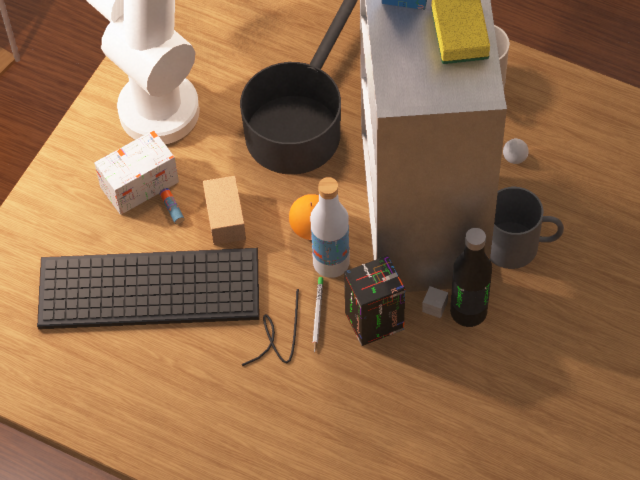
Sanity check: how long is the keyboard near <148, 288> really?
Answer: About 0.36 meters
